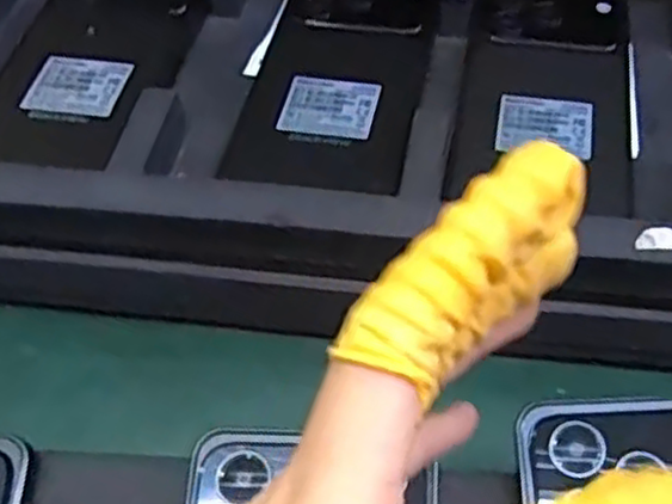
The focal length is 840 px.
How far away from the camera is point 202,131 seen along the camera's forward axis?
1.284 ft

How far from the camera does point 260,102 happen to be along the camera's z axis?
1.247 feet

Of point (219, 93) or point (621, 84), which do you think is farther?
point (219, 93)

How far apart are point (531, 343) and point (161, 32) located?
23.4 centimetres

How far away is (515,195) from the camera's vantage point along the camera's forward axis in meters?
0.147

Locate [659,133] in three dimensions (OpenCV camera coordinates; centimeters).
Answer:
(14.5, -5.3, 36.2)

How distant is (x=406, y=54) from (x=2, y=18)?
0.655 feet

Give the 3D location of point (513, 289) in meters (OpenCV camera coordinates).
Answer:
(0.039, 0.008, 0.181)

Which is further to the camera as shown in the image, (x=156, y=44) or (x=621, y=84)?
(x=156, y=44)

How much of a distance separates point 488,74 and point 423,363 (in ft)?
0.863

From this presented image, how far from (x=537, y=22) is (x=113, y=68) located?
0.200 meters

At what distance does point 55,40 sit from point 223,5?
3.23 inches

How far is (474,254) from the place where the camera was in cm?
14.5

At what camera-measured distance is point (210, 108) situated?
0.403 meters

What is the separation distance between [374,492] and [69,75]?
1.023ft

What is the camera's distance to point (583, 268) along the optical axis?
30.6cm

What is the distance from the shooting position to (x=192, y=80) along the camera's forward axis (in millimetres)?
410

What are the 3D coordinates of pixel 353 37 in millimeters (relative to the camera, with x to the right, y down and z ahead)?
(10, -102, 405)

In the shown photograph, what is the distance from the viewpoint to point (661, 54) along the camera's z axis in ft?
1.282

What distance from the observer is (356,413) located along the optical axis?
14.3 centimetres
